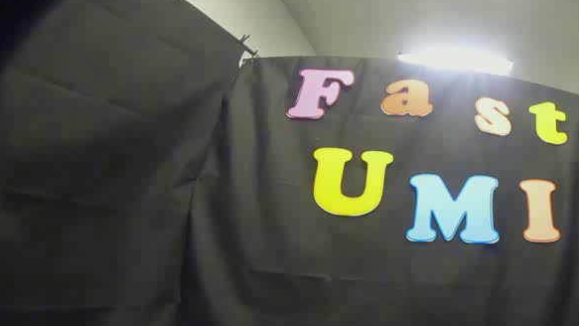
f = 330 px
**What's the z-distance of the spot at x=310, y=263 from the camera? In centimeters, please. Answer in a sentence.**
It's 113.2cm away.

**Which sits closer to the camera, the spot at x=466, y=61 or the spot at x=289, y=241, in this frame? Answer in a sentence.**
The nearer one is the spot at x=289, y=241.

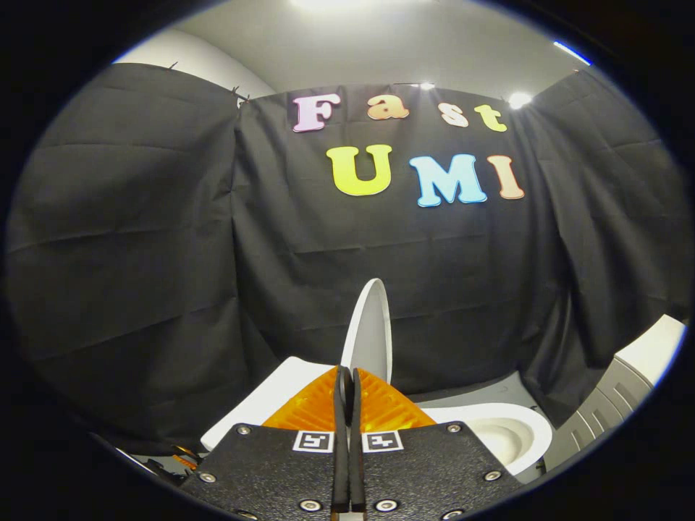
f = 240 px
**What's the z-distance of the spot at x=285, y=341 from the camera? In centimeters, please. Answer in a sentence.**
It's 99.0cm away.

**Which sits closer to the camera, the spot at x=198, y=291 or the spot at x=426, y=200, in this frame? Answer in a sentence.**
The nearer one is the spot at x=198, y=291.

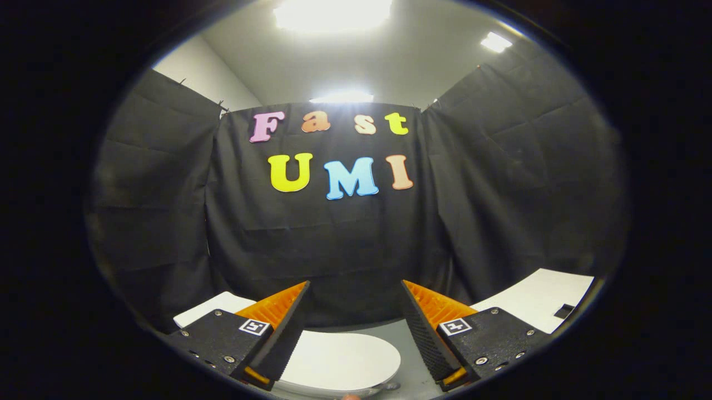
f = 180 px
**What's the z-distance of the spot at x=351, y=142 from the camera? In centimeters, please. Answer in a sentence.**
It's 132.3cm away.

